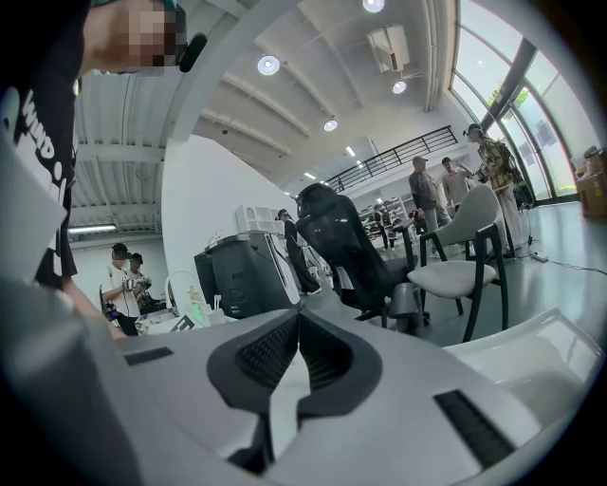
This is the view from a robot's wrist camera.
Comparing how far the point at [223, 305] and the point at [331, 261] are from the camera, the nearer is the point at [331, 261].
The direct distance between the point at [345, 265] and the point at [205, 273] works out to 121.1 cm.
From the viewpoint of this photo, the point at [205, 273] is 115.5 cm away.
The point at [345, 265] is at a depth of 80.2 cm.
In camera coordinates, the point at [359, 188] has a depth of 489.8 cm.
